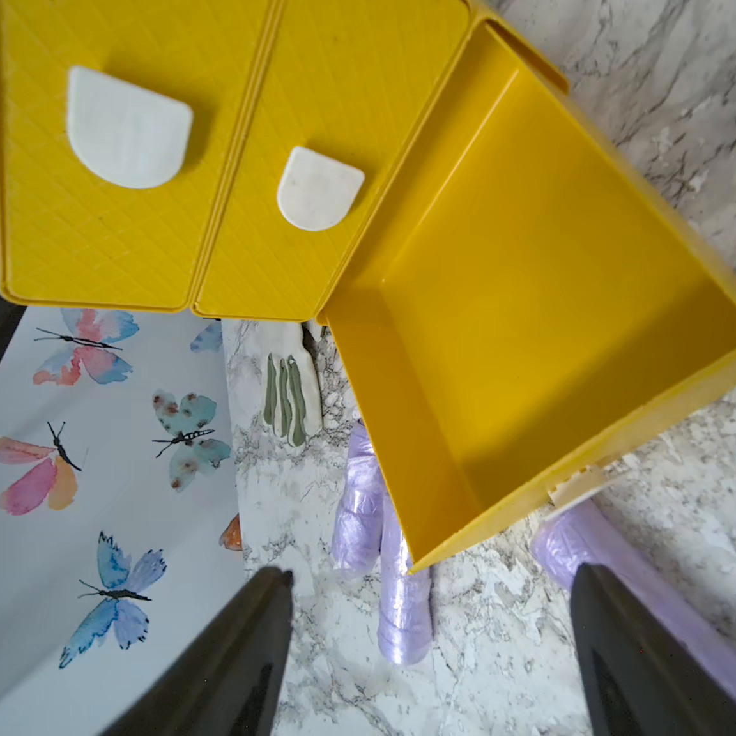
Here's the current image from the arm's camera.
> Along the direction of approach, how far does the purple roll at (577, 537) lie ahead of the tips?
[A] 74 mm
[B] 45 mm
A
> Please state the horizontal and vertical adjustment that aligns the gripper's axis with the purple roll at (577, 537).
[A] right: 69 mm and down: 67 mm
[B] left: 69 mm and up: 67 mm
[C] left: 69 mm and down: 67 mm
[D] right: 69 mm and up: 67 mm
A
